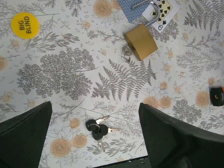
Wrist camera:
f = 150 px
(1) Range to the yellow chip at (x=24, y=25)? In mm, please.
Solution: Looks like 293 millimetres.
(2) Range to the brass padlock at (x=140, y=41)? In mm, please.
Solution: Looks like 329 millimetres.
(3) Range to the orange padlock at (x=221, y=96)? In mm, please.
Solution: Looks like 369 millimetres.
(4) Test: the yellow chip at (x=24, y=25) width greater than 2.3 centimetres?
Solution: yes
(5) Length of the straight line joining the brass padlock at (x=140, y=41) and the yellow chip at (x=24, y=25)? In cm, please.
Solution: About 23.4 centimetres apart.
